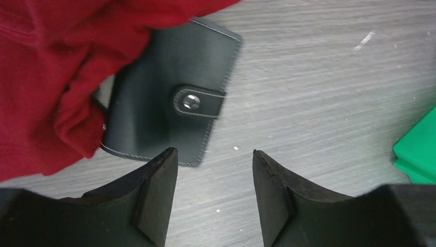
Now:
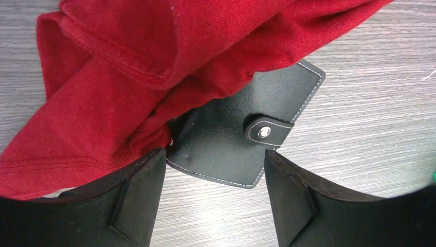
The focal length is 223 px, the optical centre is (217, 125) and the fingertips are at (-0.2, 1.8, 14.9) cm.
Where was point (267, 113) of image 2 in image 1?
[189, 81]
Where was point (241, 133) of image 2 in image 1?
[169, 105]
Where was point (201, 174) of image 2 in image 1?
[144, 157]
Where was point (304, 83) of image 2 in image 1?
[221, 48]
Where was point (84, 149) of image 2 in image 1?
[3, 135]
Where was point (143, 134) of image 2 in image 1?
[65, 114]
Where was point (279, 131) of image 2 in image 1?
[210, 100]
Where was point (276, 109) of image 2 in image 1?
[198, 76]
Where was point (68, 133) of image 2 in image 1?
out of view
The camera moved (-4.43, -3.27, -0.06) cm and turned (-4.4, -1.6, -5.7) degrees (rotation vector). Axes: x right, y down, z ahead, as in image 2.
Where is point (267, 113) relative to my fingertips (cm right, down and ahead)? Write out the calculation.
Match in image 1: (189, 81)
Lens distortion: small
Corrected for the turn = (189, 81) rotated by (4.4, 1.6, 5.7) degrees = (200, 61)
Shift in x = 200 − 267 = -67 px
Pixels from centre = 200 − 217 = -17 px
Depth = (focal length × move right − pixels from centre × move ahead) ÷ shift = (223 × (-4.43) − (-17) × (-0.06)) ÷ (-67) = (-987.89 − 1.02) ÷ (-67) = -988.91 ÷ (-67) = 14.8 cm
Right of the camera = (x − centre x) × depth ÷ focal length = (267 − 217) × 14.8 ÷ 223 = 3.3 cm
Down from the camera = (y − centre y) × depth ÷ focal length = (113 − 125) × 14.8 ÷ 223 = -0.8 cm
Offset = (right, down, depth) − fingertips = (3.3, -0.8, 14.8) − (-0.2, 1.8, 14.9) = (3.5, -2.6, -0.1) cm
Between the fingers? no
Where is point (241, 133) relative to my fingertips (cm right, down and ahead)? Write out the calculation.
Match in image 1: (169, 105)
Lens distortion: small
Corrected for the turn = (169, 105) rotated by (4.4, 1.6, 5.7) degrees = (178, 83)
Shift in x = 178 − 241 = -63 px
Pixels from centre = 178 − 217 = -39 px
Depth = (focal length × move right − pixels from centre × move ahead) ÷ shift = (223 × (-4.43) − (-39) × (-0.06)) ÷ (-63) = (-987.89 − 2.34) ÷ (-63) = -990.23 ÷ (-63) = 15.7 cm
Right of the camera = (x − centre x) × depth ÷ focal length = (241 − 217) × 15.7 ÷ 223 = 1.7 cm
Down from the camera = (y − centre y) × depth ÷ focal length = (133 − 125) × 15.7 ÷ 223 = 0.6 cm
Offset = (right, down, depth) − fingertips = (1.7, 0.6, 15.7) − (-0.2, 1.8, 14.9) = (1.9, -1.2, 0.8) cm
Between the fingers? maybe
